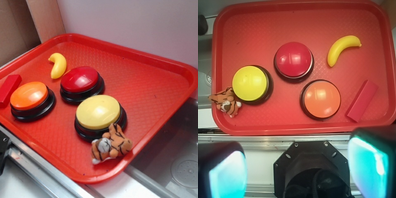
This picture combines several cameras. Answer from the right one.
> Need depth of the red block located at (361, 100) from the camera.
29.1 cm
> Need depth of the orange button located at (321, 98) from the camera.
27.5 cm
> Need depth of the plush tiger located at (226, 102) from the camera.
28.9 cm
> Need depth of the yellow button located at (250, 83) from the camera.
27.7 cm
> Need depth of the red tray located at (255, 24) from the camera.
31.7 cm
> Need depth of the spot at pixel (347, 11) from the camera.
31.8 cm
